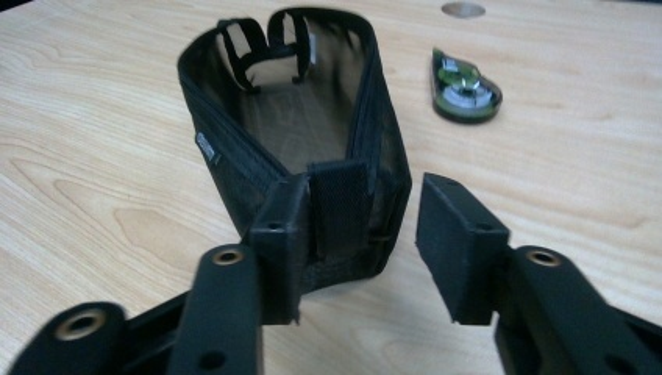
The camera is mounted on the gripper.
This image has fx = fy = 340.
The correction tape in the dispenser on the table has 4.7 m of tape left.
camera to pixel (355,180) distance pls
9.9 centimeters
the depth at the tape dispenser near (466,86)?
25.5 centimeters
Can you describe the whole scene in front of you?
My two dark gripper jaws are at the bottom of the view, with the near end of an open black mesh pouch by the left jaw. The pouch stands on a pale wood-grain table, and a small green and clear correction tape dispenser lies to its right. A round metallic-looking disc is set in the tabletop farther back.
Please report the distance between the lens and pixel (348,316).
15.6 centimeters
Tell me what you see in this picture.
A robot gripper reaches toward an open black mesh pouch on a light wooden table, with a small green and clear correction tape dispenser nearby.
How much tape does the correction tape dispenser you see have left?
It has 4.7 m of tape left.
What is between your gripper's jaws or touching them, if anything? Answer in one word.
Pouch
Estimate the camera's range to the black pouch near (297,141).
23.7 centimeters
